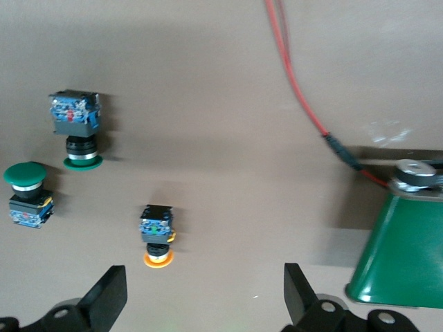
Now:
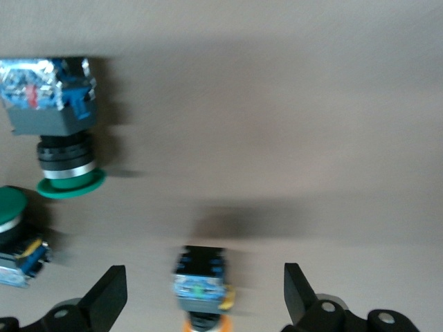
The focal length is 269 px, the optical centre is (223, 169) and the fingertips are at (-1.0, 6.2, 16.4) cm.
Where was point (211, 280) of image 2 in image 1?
[161, 222]
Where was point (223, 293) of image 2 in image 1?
[168, 231]
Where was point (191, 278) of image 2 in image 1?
[149, 221]
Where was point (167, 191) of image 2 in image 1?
[139, 170]
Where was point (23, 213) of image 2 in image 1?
[42, 180]
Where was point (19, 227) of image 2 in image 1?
[39, 188]
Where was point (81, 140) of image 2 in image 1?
[91, 138]
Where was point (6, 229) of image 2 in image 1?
[32, 188]
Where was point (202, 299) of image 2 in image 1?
[156, 235]
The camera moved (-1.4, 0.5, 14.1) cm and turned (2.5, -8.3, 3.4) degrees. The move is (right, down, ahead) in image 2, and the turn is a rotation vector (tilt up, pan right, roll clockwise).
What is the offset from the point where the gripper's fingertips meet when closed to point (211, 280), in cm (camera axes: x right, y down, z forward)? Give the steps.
Match in image 1: (161, 222)
Lens distortion: small
Corrected for the turn = (161, 222) rotated by (-2.5, 8.3, -3.4) degrees = (204, 235)
Shift in y = 235 - 280 = -45 px
Pixels from centre = 235 - 169 = 66 px
Depth = (focal length * move down - pixels from centre * move ahead) / shift = (269 * 0.5 - 66 * 14.1) / (-45) = (134.5 - 930.6) / (-45) = -796.1 / (-45) = 17.7 cm
Right of the camera = (x - centre x) * depth / focal length = (211 - 223) * 17.7 / 269 = -0.8 cm
Down from the camera = (y - centre y) * depth / focal length = (280 - 169) * 17.7 / 269 = 7.3 cm
From the fingertips = (right, down, depth) - fingertips = (-0.8, 7.3, 17.7) - (-1.0, 6.2, 16.4) = (0.2, 1.1, 1.3) cm
Would the fingertips close on that exact spot? maybe
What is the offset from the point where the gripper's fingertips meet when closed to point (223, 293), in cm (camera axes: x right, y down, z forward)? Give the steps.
Match in image 1: (168, 231)
Lens distortion: small
Corrected for the turn = (168, 231) rotated by (-2.5, 8.3, -3.4) degrees = (211, 244)
Shift in y = 244 - 293 = -49 px
Pixels from centre = 244 - 169 = 75 px
Depth = (focal length * move down - pixels from centre * move ahead) / shift = (269 * 0.5 - 75 * 14.1) / (-49) = (134.5 - 1057.5) / (-49) = -923 / (-49) = 18.8 cm
Right of the camera = (x - centre x) * depth / focal length = (223 - 223) * 18.8 / 269 = 0.0 cm
Down from the camera = (y - centre y) * depth / focal length = (293 - 169) * 18.8 / 269 = 8.7 cm
From the fingertips = (right, down, depth) - fingertips = (0.0, 8.7, 18.8) - (-1.0, 6.2, 16.4) = (1.0, 2.5, 2.4) cm
Would the fingertips close on that exact spot? no
